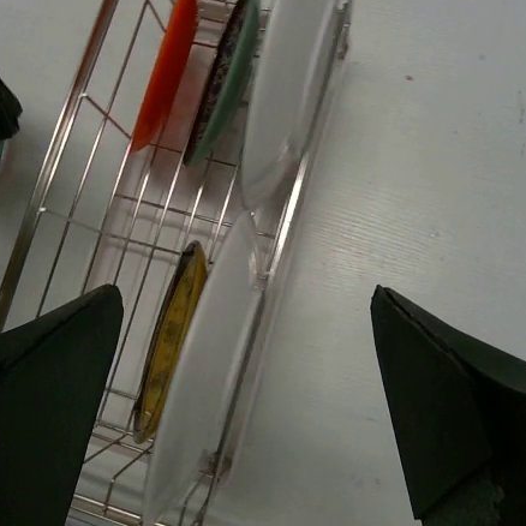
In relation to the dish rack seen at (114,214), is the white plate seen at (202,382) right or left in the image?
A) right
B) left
A)
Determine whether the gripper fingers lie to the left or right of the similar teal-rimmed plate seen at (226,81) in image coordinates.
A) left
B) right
B)
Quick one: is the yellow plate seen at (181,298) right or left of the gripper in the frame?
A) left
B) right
A)
